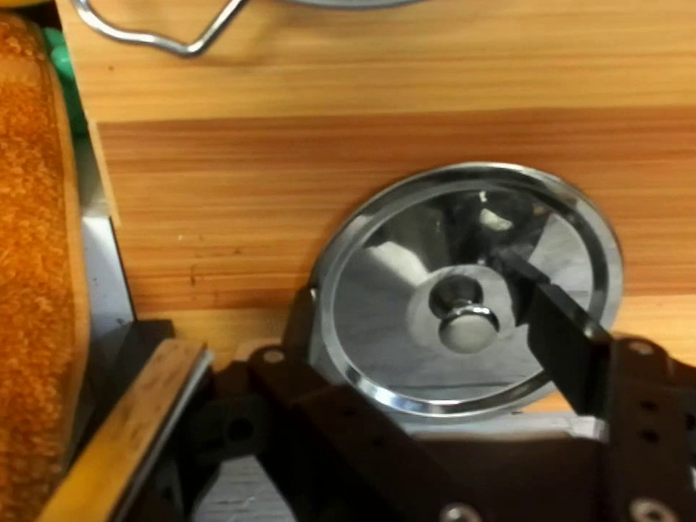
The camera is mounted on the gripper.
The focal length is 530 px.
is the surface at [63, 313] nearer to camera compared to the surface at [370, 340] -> Yes.
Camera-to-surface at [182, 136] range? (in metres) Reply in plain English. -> The photo places the surface at [182, 136] at a depth of 0.149 metres.
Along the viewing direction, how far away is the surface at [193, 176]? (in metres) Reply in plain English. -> Along the camera's viewing axis, the surface at [193, 176] is 0.155 metres out.
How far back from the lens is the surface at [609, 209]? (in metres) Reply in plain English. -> Seen from the camera, the surface at [609, 209] lies at a depth of 0.162 metres.
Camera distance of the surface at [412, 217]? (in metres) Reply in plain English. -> The surface at [412, 217] appears at a camera distance of 0.156 metres.
